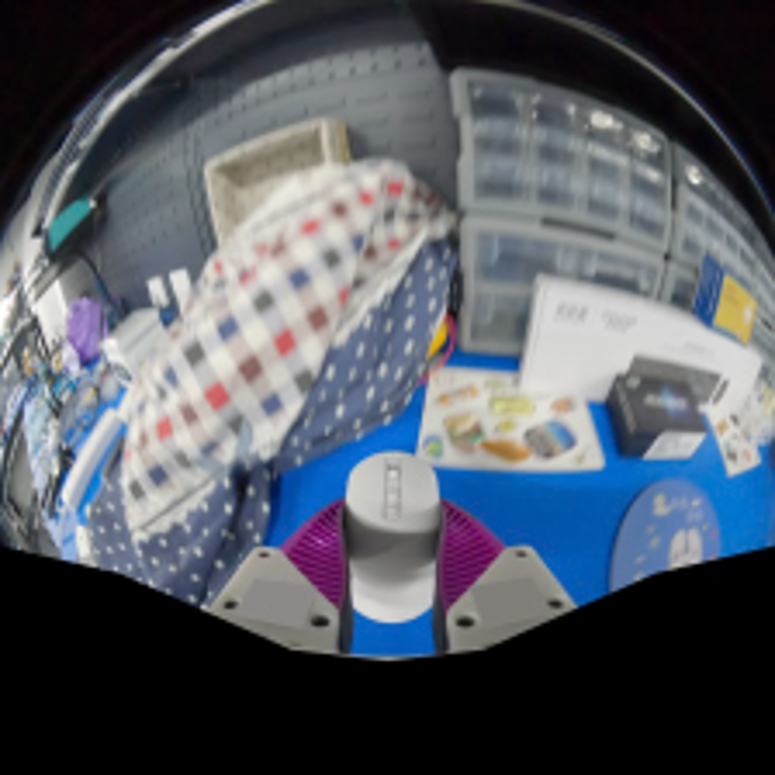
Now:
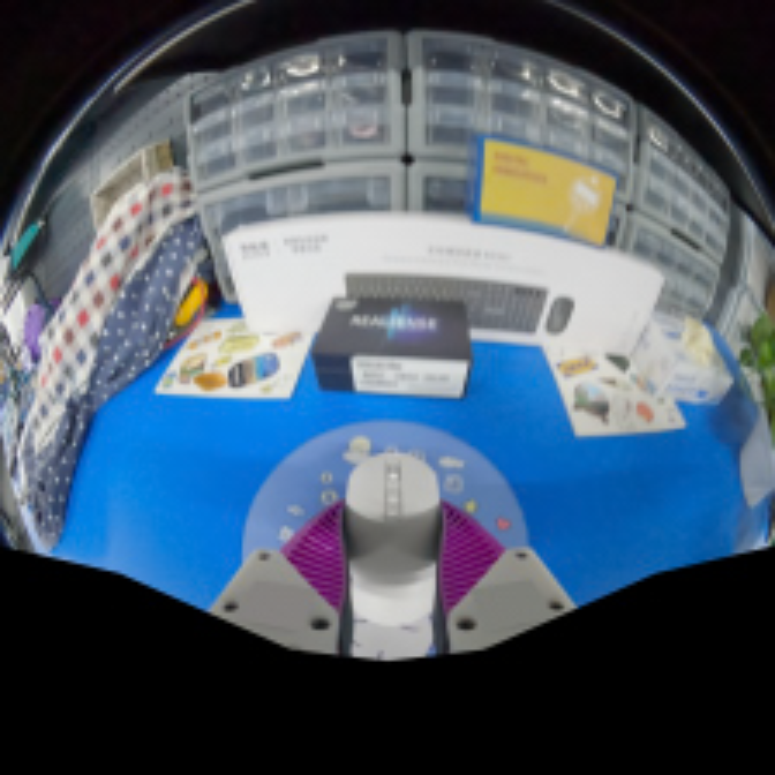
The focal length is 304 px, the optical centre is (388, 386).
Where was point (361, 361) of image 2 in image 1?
[663, 437]
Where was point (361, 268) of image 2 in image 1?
[645, 351]
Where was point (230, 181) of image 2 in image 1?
[514, 215]
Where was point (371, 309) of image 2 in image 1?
[652, 389]
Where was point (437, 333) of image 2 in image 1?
[690, 413]
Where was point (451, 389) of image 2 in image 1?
[690, 453]
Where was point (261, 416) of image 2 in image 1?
[586, 489]
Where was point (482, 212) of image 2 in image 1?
[714, 324]
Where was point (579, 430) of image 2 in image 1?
[729, 474]
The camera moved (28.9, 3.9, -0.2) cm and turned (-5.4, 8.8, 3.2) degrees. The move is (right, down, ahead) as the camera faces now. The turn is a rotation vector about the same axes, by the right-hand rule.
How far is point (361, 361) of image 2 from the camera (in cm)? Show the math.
Match in image 1: (663, 437)
Lens distortion: too large to triangulate
Depth ≈ 26.5 cm
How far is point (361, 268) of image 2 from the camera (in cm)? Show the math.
Match in image 1: (645, 351)
Lens distortion: too large to triangulate
Depth ≈ 29.5 cm
